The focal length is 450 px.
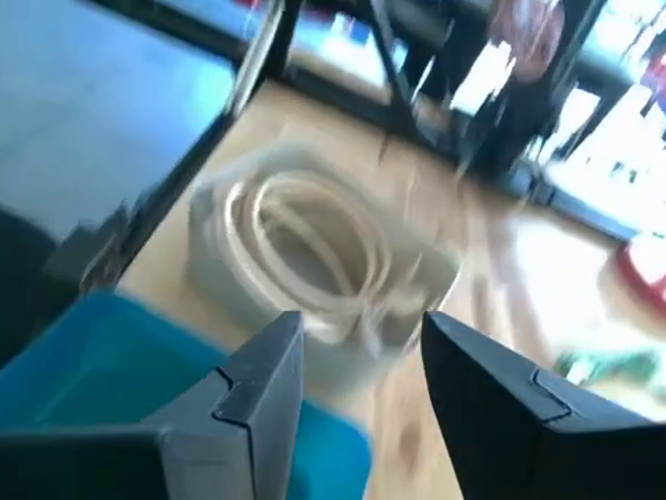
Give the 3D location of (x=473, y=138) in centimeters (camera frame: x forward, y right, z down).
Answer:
(68.3, 21.3, -16.9)

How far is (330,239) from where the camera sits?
41.6cm

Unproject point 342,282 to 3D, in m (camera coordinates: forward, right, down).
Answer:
(0.406, 0.008, 0.029)

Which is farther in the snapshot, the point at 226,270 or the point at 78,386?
the point at 226,270

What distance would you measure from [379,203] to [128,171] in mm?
1233

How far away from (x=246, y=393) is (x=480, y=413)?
0.039 m

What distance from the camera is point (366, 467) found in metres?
0.250

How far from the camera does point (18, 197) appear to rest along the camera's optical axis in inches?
46.97

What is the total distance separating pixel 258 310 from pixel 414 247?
5.53 inches

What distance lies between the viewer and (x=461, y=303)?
471 mm

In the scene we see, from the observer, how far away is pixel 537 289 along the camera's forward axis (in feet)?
1.777

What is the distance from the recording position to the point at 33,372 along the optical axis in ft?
0.741

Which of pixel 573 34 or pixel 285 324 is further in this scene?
pixel 573 34

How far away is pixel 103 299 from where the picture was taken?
9.90 inches

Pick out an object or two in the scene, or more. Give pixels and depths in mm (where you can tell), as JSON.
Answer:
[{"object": "coiled white cable", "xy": [305, 257]}, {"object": "white tray", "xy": [222, 229], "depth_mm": 310}]

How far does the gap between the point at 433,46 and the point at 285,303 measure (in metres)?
0.634

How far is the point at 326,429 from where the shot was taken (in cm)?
27.2

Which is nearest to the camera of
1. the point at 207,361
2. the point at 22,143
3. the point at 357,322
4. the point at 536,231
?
the point at 207,361
